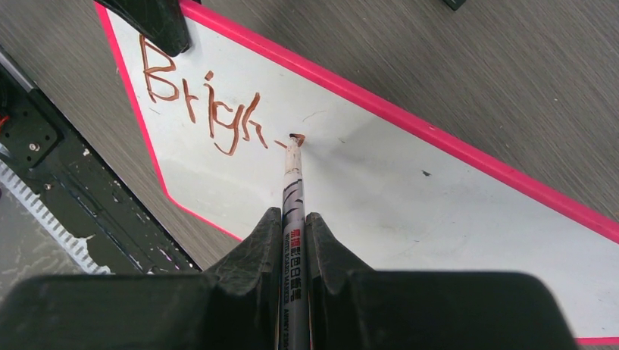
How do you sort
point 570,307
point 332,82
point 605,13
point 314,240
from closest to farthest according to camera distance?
point 314,240, point 332,82, point 570,307, point 605,13

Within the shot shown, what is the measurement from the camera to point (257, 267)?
83 mm

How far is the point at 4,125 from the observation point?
0.401m

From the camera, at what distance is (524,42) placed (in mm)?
336

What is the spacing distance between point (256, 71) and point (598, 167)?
15.10 inches

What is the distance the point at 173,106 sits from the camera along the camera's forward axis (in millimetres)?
209

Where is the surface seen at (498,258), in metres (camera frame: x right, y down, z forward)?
(0.105, 0.047, 0.183)

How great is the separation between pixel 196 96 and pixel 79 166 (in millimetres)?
320

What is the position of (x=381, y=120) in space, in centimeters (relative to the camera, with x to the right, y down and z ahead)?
(3.1, -2.3, 14.3)

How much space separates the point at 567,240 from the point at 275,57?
15.4cm

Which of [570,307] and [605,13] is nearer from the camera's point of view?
[570,307]

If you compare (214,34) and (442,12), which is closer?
(214,34)

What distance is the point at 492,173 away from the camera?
0.138m

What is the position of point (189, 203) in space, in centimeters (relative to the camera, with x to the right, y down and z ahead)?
(-12.6, 3.0, 34.2)

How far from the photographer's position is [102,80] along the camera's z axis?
39.0cm

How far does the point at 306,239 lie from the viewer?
0.404ft

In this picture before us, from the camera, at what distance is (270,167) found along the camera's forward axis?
21.7 centimetres

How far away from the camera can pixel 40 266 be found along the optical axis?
43.6cm

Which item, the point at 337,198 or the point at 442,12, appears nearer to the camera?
the point at 337,198

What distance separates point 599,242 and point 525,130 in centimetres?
24.4

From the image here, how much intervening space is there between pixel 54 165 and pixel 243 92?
38.4 cm

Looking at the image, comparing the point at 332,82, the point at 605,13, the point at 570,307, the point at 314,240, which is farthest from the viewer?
the point at 605,13

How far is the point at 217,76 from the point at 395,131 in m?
0.094
